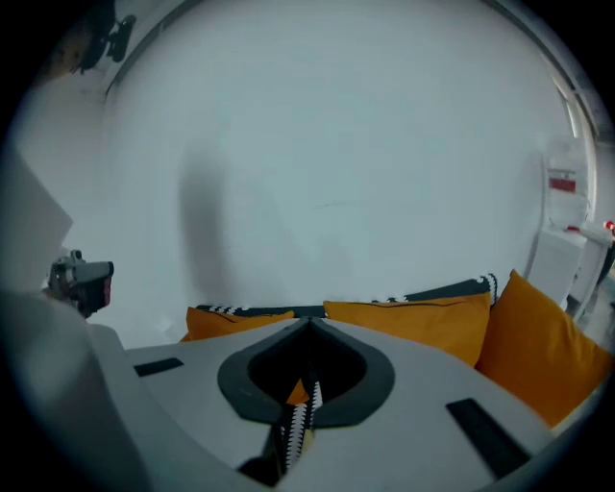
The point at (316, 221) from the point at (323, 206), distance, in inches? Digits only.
2.0
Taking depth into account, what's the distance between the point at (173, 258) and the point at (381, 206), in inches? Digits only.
38.3
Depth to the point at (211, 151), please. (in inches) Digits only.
15.8
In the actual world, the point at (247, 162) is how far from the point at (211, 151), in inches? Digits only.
6.3
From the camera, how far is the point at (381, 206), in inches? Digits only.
15.7
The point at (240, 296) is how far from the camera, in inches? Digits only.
23.7
